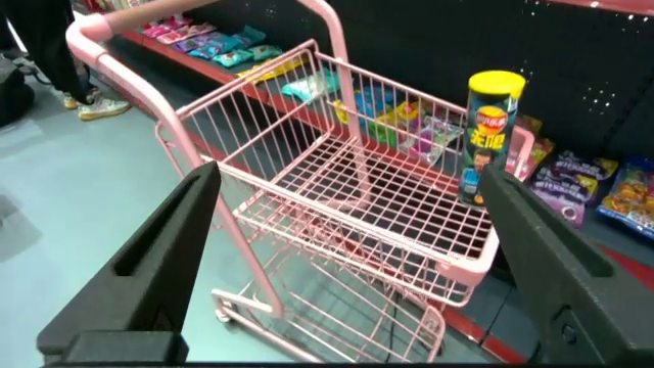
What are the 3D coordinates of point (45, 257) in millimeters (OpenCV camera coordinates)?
(-1150, 273, 1362)

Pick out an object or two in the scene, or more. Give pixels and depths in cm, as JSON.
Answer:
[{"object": "cart basket", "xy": [449, 268], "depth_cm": 34.8}, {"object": "can", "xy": [492, 133], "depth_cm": 46.6}]

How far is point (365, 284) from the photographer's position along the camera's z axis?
3.606 feet

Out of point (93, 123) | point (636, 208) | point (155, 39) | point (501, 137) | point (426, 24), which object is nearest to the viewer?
point (501, 137)

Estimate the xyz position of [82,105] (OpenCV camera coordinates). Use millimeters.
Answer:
(-1538, -539, 2092)

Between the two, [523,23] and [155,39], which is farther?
[155,39]

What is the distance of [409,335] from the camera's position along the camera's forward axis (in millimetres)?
981

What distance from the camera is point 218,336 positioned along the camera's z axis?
104.2 centimetres

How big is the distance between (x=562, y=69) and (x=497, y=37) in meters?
0.164

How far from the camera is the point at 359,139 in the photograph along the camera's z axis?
2.637 ft

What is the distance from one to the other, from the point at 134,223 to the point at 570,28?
1625 millimetres

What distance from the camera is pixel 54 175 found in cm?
169.1

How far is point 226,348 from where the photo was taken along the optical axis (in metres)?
1.018

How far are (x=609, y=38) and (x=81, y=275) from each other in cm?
177.3

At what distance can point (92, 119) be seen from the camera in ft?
6.565

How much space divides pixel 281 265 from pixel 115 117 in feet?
5.091

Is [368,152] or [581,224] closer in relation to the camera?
[581,224]

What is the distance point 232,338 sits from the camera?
103.3 cm
